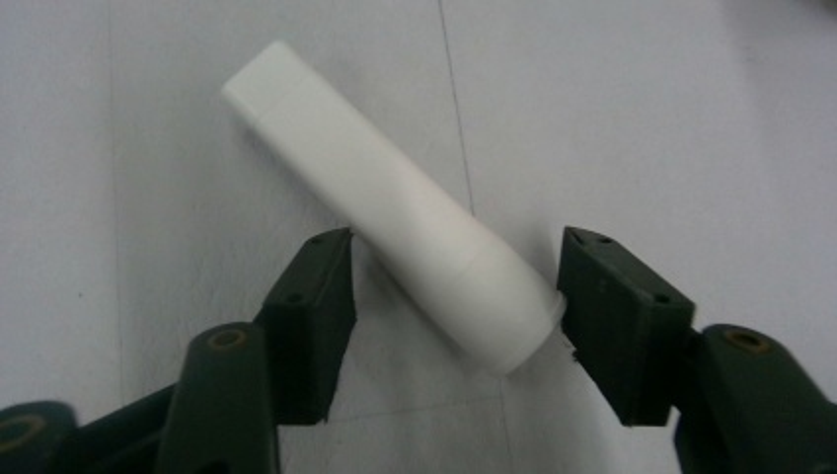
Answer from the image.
Give your best guess for how wide the white plastic tube at (x=468, y=281) is. 1.8 cm
